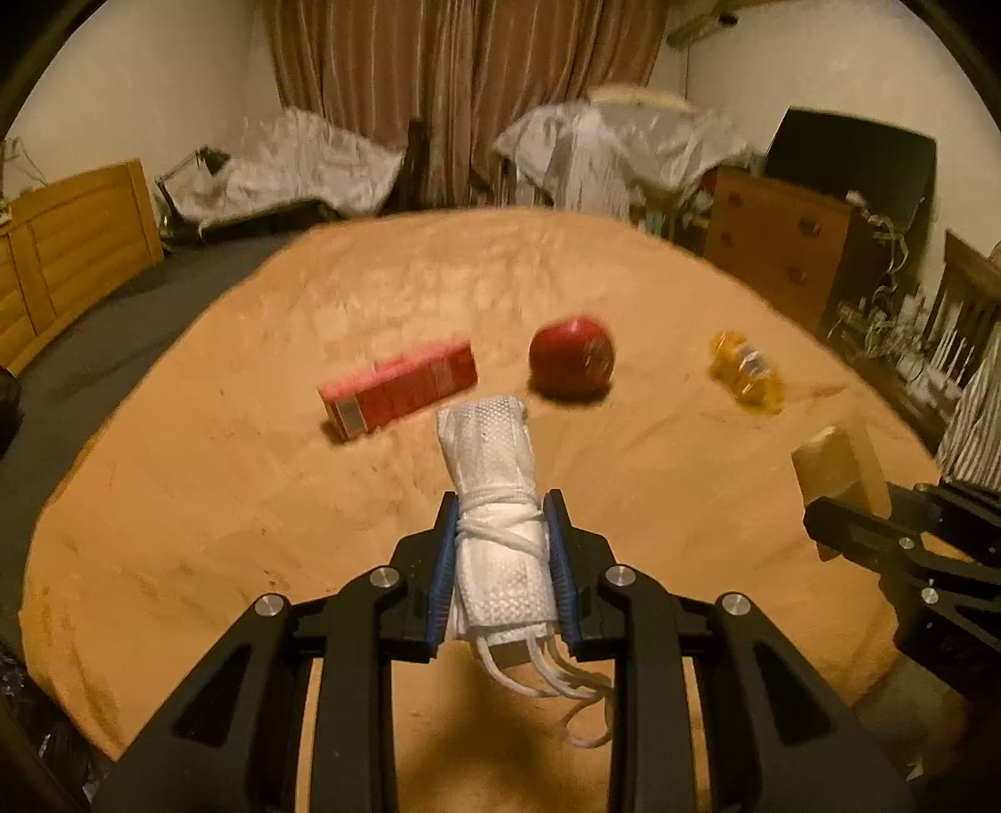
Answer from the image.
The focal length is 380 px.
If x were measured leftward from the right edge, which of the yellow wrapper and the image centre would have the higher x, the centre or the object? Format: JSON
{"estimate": "the centre"}
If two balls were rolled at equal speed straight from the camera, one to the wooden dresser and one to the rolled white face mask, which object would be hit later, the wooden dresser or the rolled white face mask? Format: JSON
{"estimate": "the wooden dresser"}
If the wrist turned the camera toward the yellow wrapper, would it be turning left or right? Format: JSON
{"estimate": "right"}
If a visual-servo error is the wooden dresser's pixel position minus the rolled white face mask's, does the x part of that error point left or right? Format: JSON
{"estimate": "right"}
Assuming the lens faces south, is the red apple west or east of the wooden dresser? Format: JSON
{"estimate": "east"}
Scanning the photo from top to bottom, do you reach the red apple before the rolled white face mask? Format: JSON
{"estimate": "yes"}
